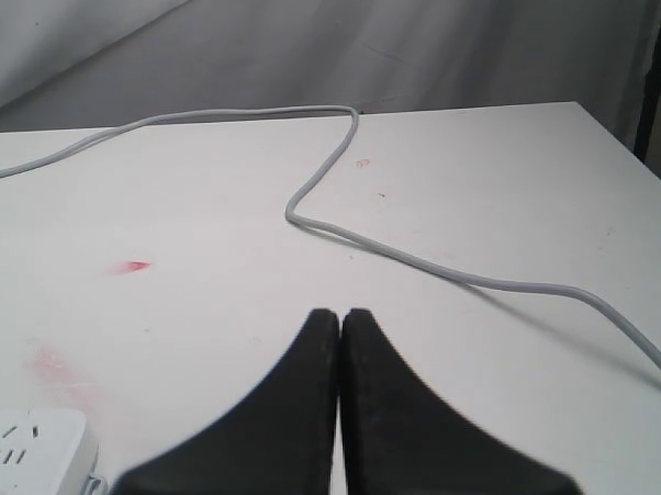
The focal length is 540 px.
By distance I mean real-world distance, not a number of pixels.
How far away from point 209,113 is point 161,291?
1.880 ft

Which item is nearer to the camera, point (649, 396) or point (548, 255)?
point (649, 396)

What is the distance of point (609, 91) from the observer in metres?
0.996

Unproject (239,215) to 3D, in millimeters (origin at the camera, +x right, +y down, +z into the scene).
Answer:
(-83, -29, 496)

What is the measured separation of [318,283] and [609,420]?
0.207 m

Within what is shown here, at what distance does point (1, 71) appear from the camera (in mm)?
834

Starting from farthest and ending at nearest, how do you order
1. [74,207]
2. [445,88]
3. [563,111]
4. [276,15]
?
[445,88] → [276,15] → [563,111] → [74,207]

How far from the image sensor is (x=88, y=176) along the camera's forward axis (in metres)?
0.570

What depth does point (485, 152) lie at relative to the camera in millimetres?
575

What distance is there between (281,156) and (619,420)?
0.403m

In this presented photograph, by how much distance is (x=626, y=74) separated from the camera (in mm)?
975

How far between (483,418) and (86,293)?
0.298 m

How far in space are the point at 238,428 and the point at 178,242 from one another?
41.5 centimetres

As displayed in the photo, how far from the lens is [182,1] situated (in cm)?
82.1

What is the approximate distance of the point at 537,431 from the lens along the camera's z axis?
1.004 feet

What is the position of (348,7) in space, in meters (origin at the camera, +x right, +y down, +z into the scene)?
(0.029, -0.390, 0.866)

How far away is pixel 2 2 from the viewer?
0.775 meters

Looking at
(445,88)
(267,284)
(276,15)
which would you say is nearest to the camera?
(267,284)

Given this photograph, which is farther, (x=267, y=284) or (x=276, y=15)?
(x=276, y=15)

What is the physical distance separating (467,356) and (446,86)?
2.368 ft

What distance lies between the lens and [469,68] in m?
0.952

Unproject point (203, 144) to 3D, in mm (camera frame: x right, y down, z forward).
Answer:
(-146, -119, 622)
